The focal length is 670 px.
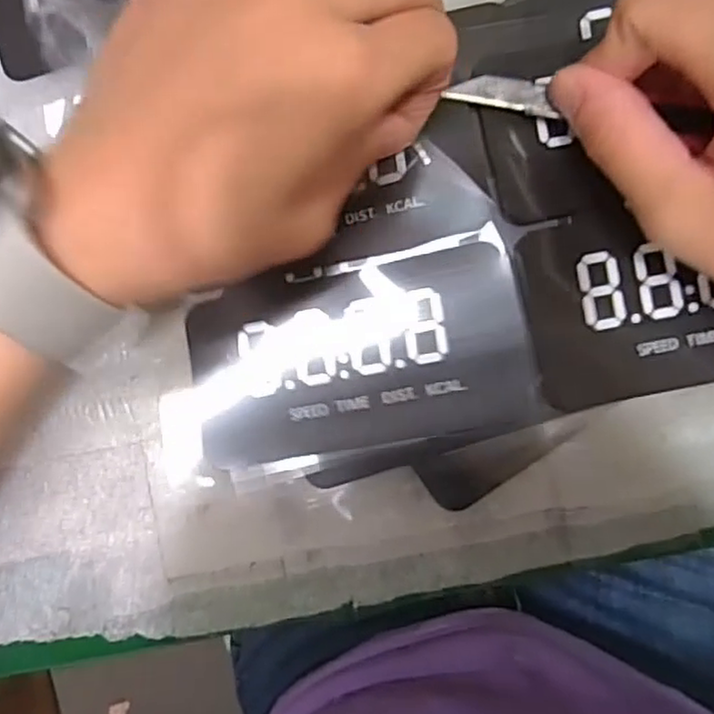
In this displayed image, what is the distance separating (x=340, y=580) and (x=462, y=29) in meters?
0.198

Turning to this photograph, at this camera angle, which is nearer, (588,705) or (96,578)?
(96,578)

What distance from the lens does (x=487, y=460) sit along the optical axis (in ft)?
0.763

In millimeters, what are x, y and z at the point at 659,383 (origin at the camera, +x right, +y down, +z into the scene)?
(96, 7, 235)

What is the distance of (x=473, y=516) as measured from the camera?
0.781ft

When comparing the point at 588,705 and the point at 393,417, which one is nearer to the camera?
the point at 393,417

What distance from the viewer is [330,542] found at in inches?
9.33

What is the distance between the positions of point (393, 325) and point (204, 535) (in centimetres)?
9.9

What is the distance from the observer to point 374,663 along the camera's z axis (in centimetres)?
40.1

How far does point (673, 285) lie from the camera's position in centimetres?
23.4

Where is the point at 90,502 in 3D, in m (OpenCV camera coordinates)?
(-0.094, 0.051, 0.229)

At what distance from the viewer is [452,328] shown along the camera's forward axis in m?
0.228

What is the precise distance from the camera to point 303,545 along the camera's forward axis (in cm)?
23.9

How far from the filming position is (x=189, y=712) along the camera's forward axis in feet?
3.438

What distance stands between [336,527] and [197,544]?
1.97 inches

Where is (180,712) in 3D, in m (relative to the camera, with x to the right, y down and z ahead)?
(-0.277, 0.539, 1.046)

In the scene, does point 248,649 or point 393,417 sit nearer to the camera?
point 393,417

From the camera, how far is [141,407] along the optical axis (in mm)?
231

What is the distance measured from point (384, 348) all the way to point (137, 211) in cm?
10.4

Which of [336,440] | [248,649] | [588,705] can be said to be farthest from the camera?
[248,649]

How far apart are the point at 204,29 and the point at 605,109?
121mm

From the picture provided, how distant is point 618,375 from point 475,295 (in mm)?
52

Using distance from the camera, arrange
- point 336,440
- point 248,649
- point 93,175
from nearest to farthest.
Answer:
point 93,175, point 336,440, point 248,649
